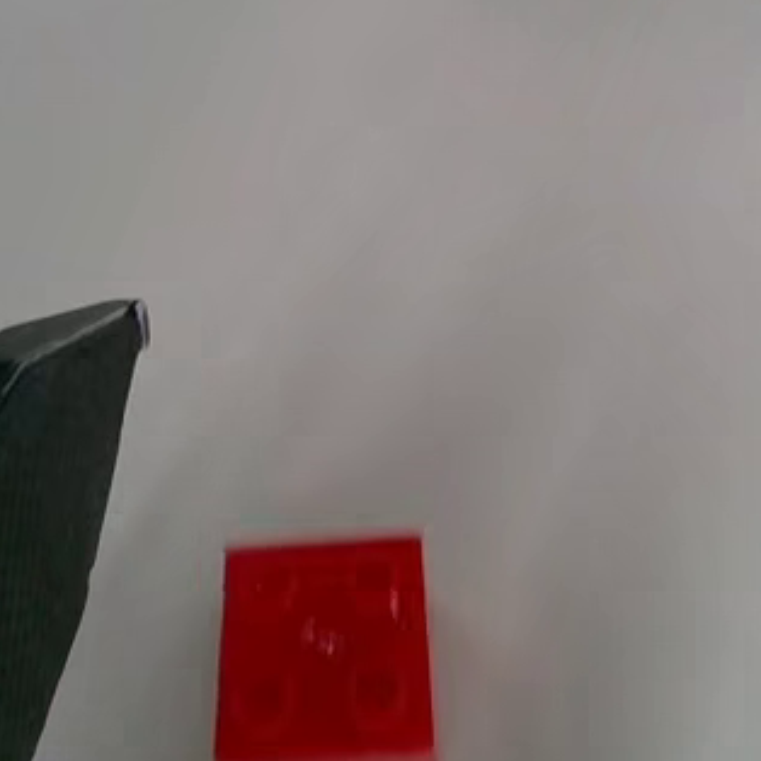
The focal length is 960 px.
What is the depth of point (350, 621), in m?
0.134
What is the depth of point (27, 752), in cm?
7.2
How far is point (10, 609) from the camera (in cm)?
6.9
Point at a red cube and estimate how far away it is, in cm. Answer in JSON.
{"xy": [325, 655], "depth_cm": 13.2}
